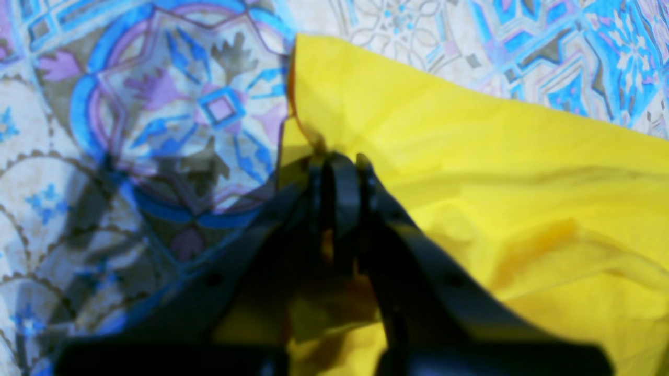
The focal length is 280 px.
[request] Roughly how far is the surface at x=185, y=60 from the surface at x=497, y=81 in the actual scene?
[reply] Roughly 14.9 centimetres in a straight line.
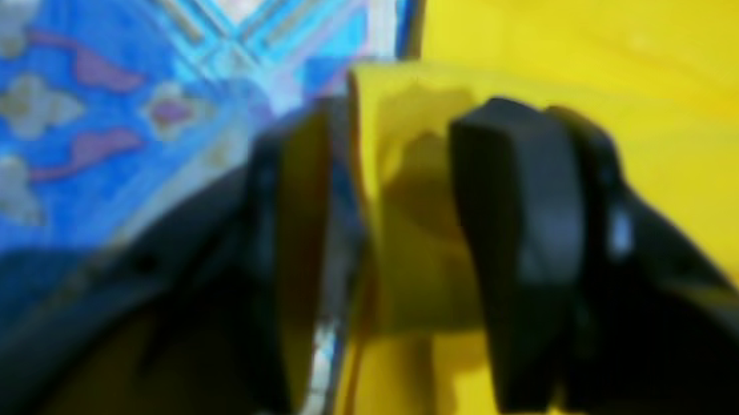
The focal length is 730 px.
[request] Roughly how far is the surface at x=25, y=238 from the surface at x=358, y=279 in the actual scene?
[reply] Roughly 6.7 centimetres in a straight line.
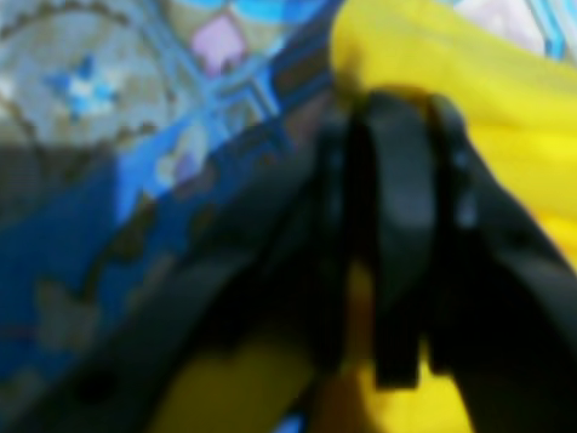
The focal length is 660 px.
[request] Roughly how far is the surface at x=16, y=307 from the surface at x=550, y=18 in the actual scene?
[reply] Roughly 13.3 centimetres in a straight line.
